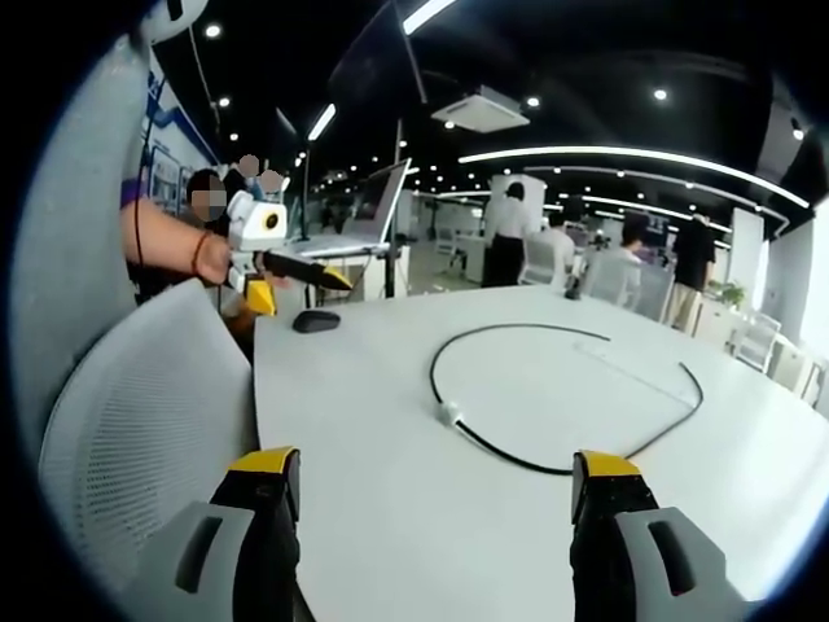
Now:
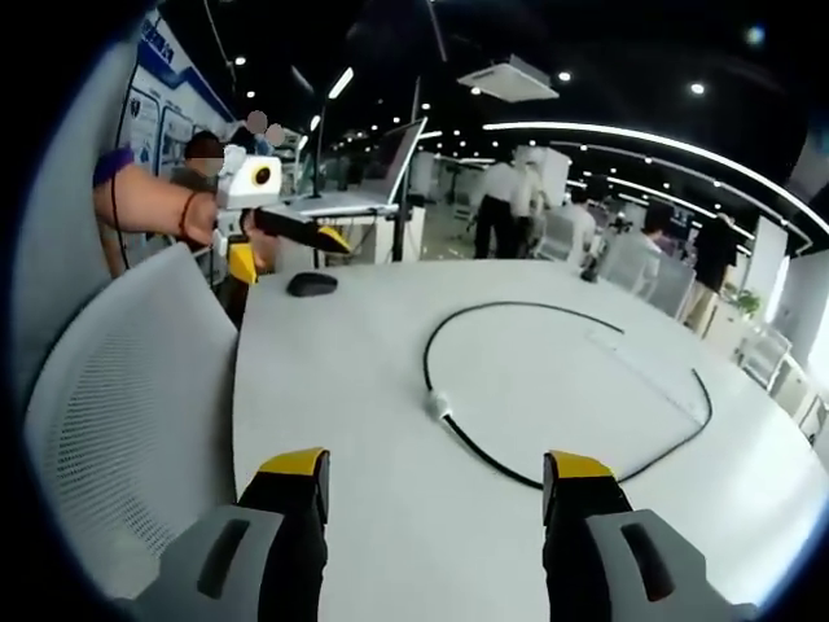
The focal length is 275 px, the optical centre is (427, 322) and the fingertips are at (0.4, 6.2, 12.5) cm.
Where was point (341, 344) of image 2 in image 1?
[352, 370]
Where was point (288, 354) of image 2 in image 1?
[303, 382]
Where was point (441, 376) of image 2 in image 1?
[447, 390]
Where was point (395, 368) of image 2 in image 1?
[404, 387]
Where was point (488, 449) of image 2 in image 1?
[501, 446]
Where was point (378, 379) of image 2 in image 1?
[388, 396]
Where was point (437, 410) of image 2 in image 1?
[449, 418]
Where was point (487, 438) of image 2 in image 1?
[498, 438]
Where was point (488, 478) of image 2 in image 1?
[503, 471]
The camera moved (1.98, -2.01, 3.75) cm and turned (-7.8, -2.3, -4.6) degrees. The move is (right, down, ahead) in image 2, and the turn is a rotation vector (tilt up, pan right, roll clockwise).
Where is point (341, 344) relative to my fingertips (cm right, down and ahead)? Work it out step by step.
Match in image 1: (352, 370)
Lens distortion: small
Corrected for the turn = (352, 370) rotated by (7.8, 2.3, 4.6) degrees = (363, 326)
Parallax in x = 363 − 341 = 22 px
Pixels from centre = 363 − 427 = -64 px
Depth = (focal length × move right − pixels from centre × move ahead) / parallax = (275 × 1.98 − (-64) × 3.75) / 22 = (544.5 − (-240)) / 22 = 784.5 / 22 = 35.7 cm
Right of the camera ≈ -11.7 cm
Down from the camera ≈ 2.9 cm
From the fingertips = (right, down, depth) − fingertips = (-11.7, 2.9, 35.7) − (0.4, 6.2, 12.5) = (-12.1, -3.3, 23.2) cm
Between the fingers? no
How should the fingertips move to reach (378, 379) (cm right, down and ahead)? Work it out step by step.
Match in image 1: (388, 396)
Lens distortion: too large to triangulate
Depth by eye ≈ 30.9 cm
Right of the camera ≈ -5.7 cm
Down from the camera ≈ 6.5 cm
From the fingertips = (right, down, depth) − fingertips = (-5.7, 6.5, 30.9) − (0.4, 6.2, 12.5) = (-6.1, 0.3, 18.4) cm
Between the fingers? no
